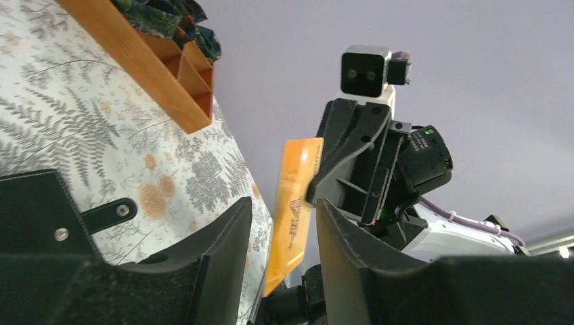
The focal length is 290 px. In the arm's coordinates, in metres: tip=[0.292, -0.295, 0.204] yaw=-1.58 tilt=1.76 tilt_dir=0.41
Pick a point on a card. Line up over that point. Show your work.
Card: pixel (294, 203)
Spot straight below the gripper: (5, 316)
Offset right in the picture ≈ 0.011 m
Offset up in the picture ≈ 0.015 m
Picture right, in the arm's axes = (cos(yaw), sin(yaw)) = (cos(-1.58), sin(-1.58)) = (-0.009, -1.000)
Picture up, in the arm's axes = (-sin(yaw), cos(yaw)) = (1.000, -0.009)
Move = offset right × picture right + offset up × picture up = 0.011 × (-0.009, -1.000) + 0.015 × (1.000, -0.009) = (0.015, -0.011) m
New position = tip + move = (0.292, -0.295) + (0.015, -0.011) = (0.307, -0.306) m
Length of the move = √(0.015² + (-0.011)²) = 0.019 m
Lined up already (within 0.02 m)? 0.019 < 0.02, so yes
